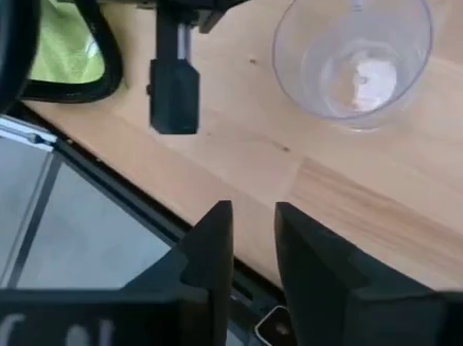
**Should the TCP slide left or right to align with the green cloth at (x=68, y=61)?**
Left.

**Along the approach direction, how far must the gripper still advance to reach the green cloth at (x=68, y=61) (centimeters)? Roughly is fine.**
About 27 cm.

